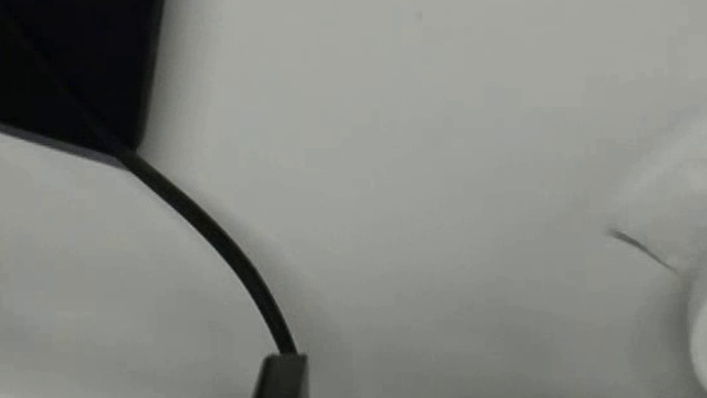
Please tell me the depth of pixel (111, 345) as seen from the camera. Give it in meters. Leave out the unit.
0.366
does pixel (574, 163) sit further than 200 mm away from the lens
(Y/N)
Y
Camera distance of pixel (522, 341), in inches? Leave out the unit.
13.2
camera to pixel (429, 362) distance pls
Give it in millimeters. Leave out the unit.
346
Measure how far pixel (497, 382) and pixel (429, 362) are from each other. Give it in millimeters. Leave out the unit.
26
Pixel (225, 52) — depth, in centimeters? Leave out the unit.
30.7
